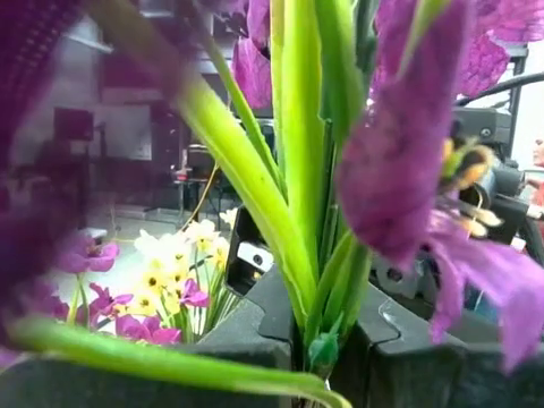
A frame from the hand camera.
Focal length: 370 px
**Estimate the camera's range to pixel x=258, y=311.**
about 2.7 inches

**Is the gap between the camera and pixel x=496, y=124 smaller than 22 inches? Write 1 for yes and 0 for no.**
1

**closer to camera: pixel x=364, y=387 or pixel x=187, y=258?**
pixel x=364, y=387

